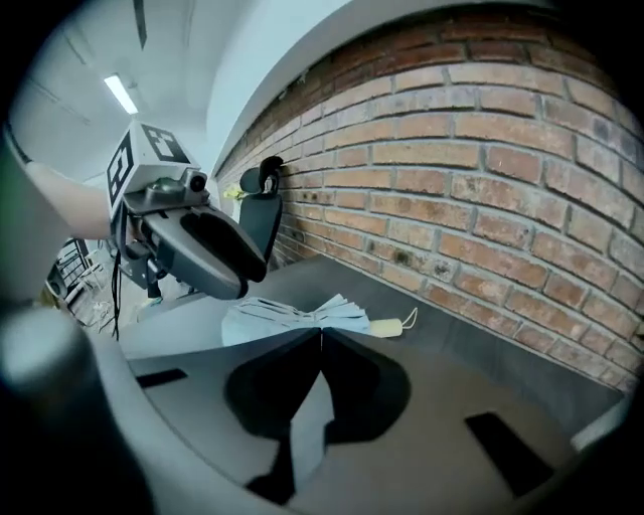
> From the camera's point of view, is the spot at pixel (247, 228) more than 160 centimeters away? (Y/N)
N
> How far off is the spot at pixel (429, 344) from whoever took this picture (cm)? Round it.
23 centimeters
> Find the depth of the spot at pixel (449, 211). In cm, please. Round it.
24 centimeters
> I'm checking: the spot at pixel (372, 265) further than 30 centimeters from the camera? (Y/N)
Y
